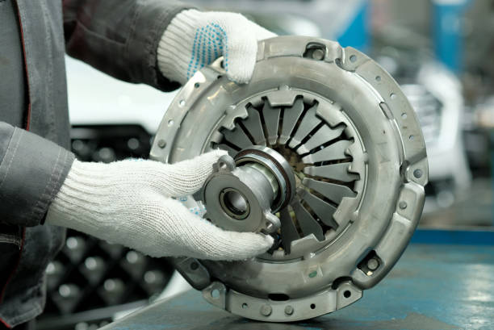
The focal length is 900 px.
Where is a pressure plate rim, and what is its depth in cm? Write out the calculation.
Position in the image: (400, 157)
Opposite edges: (299, 36), (318, 315)
Size in pixels = √((318 - 299)² + (315 - 36)²) = 280 px
True size ≈ 25.2 cm
Distance = focal length × true size / size in pixels = 900 × 25.2 / 280 = 81.0 cm
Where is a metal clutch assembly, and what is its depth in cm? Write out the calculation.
Position in the image: (301, 177)
Opposite edges: (294, 36), (306, 317)
Size in pixels = √((306 - 294)² + (317 - 36)²) = 281 px
True size ≈ 25.7 cm
Distance = focal length × true size / size in pixels = 900 × 25.7 / 281 = 82.3 cm
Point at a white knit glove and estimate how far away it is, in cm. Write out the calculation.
Position in the image: (148, 208)
Opposite edges: (60, 189), (272, 239)
Size in pixels = √((272 - 60)² + (239 - 189)²) = 218 px
True size ≈ 19.1 cm
Distance = focal length × true size / size in pixels = 900 × 19.1 / 218 = 78.9 cm
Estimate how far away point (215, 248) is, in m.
0.78
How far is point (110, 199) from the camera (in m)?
0.79
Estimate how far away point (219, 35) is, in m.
0.91
